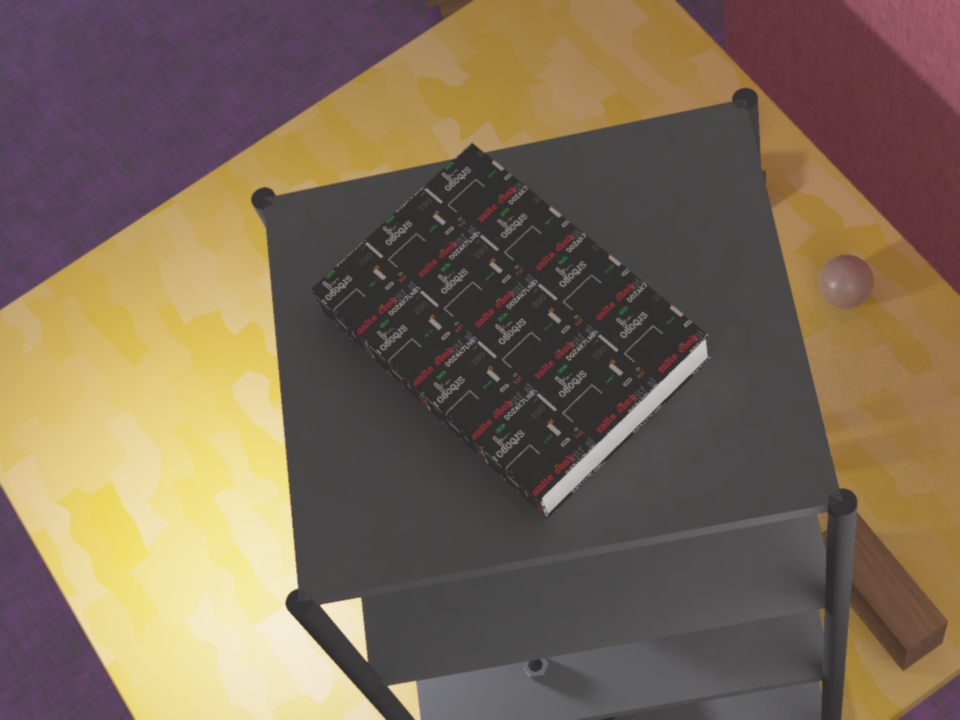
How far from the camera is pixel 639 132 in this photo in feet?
3.994

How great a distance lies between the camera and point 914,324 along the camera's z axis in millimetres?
1796

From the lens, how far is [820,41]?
2198mm

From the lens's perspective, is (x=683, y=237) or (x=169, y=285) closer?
(x=683, y=237)

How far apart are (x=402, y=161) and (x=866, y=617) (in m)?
0.738

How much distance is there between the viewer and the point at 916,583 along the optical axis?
5.271 ft

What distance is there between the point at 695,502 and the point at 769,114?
932mm

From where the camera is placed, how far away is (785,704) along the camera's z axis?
1639 millimetres

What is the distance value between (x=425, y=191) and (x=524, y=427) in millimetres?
192

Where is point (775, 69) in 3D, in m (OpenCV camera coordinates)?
(0.406, -0.399, 2.390)

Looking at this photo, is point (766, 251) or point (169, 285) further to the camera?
point (169, 285)

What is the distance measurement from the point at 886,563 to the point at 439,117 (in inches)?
29.21

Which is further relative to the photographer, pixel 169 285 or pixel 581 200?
pixel 169 285

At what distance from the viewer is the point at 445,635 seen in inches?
51.09

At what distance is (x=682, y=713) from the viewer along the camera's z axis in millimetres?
1652

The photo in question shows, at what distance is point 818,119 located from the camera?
236.1 cm

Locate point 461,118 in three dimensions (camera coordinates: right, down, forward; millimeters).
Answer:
(-21, -278, 2000)
